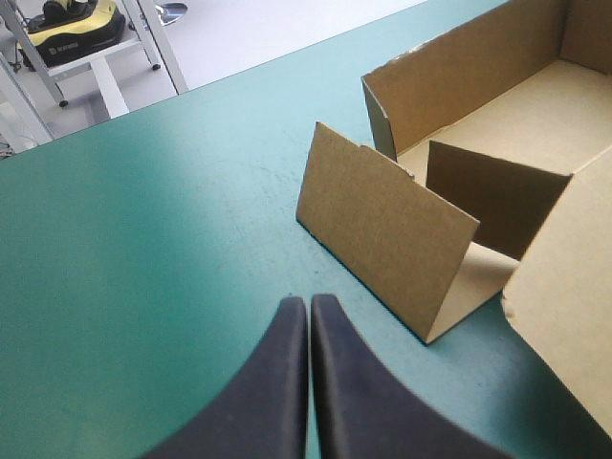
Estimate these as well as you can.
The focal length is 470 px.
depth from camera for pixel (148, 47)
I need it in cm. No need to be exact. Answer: 303 cm, roughly.
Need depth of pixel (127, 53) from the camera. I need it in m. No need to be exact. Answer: 3.15 m, roughly.
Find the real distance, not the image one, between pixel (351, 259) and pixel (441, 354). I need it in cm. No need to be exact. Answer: The distance is about 10 cm.
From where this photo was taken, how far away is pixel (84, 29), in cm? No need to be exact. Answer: Roughly 319 cm.
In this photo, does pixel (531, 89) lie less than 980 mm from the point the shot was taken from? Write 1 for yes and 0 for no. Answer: 1
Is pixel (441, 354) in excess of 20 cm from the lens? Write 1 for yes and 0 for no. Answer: 1
